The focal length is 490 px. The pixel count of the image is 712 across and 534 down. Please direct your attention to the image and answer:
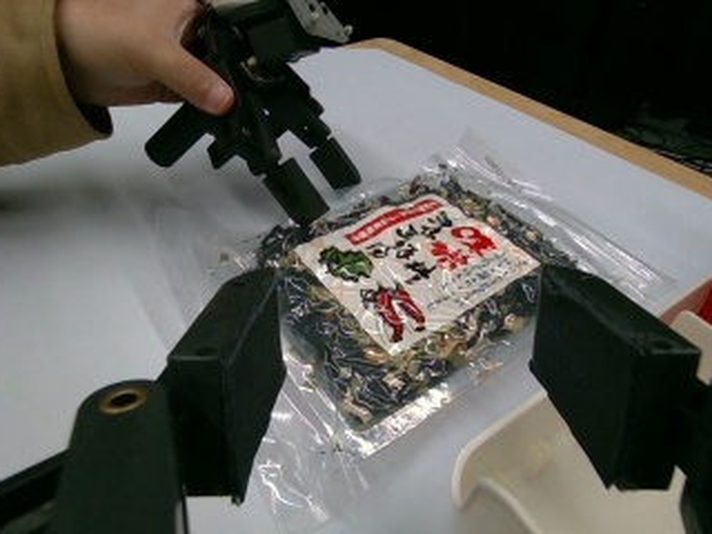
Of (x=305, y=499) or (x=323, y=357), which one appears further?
(x=323, y=357)

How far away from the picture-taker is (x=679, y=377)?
0.223 feet

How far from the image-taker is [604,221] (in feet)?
1.16

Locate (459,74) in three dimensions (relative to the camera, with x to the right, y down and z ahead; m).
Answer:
(0.133, -0.246, 0.612)

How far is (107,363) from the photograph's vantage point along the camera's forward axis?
263 mm

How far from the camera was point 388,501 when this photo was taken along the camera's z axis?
207 millimetres

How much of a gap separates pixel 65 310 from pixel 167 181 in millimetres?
140

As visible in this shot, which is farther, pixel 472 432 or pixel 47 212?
pixel 47 212

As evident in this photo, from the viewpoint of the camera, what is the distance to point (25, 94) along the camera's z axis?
0.29m

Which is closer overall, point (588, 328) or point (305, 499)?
point (588, 328)

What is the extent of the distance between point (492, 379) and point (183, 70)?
239 millimetres

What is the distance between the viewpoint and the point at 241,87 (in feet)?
0.94

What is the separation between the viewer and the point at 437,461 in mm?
219

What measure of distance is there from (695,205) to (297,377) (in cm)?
33.7

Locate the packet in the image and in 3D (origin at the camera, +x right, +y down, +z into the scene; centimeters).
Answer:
(414, 261), at (3.7, -0.3, 29.7)

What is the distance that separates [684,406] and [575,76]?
1.66 meters

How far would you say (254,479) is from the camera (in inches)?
8.47

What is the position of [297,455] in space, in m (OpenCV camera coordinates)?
(-0.027, 0.086, 0.223)
